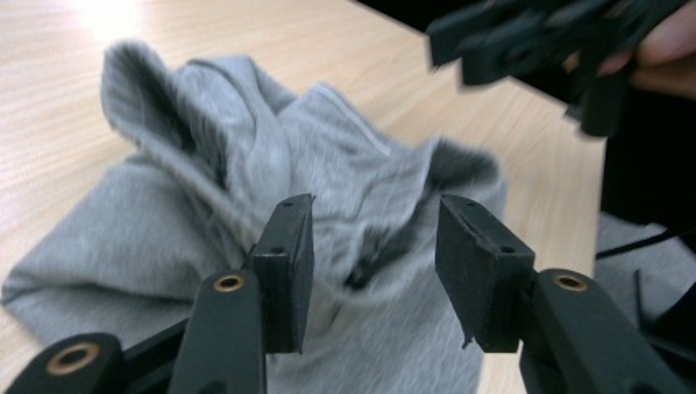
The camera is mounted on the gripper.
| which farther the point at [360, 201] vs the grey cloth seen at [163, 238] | the point at [360, 201] |
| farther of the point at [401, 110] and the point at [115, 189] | the point at [401, 110] |
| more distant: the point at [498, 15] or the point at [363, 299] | the point at [498, 15] |
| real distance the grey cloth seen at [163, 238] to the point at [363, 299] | 8.7 cm |
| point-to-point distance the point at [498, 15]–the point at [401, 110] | 15.7 cm |
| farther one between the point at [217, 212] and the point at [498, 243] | the point at [217, 212] |
